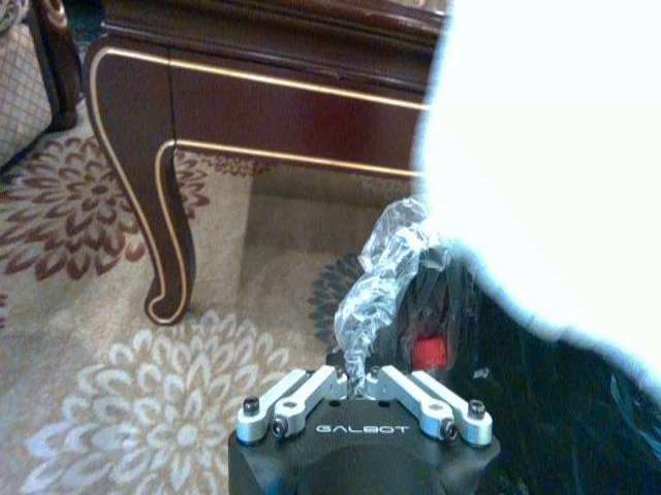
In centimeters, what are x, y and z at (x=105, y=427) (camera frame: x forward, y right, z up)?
(55.3, -38.4, -22.8)

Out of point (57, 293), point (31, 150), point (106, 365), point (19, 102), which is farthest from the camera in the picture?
point (31, 150)

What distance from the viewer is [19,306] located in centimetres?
66.9

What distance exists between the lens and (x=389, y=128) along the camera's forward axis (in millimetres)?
569

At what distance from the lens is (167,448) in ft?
1.799

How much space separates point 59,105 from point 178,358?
873 millimetres

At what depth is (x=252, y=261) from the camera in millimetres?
875

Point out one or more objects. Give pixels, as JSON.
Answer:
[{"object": "clear liner", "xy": [380, 279]}]

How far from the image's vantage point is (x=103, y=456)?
0.525 m

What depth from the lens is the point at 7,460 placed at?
501 mm

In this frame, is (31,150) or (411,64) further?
(31,150)

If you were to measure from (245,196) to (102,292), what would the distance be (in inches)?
17.57

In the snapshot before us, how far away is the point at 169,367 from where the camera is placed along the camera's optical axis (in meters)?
0.644

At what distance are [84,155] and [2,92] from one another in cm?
21.5

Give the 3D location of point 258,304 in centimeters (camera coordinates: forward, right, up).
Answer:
(78.5, -18.0, -10.2)

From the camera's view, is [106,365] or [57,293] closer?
[106,365]

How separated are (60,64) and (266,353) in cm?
99.8

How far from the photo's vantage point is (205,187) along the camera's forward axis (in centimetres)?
105.1
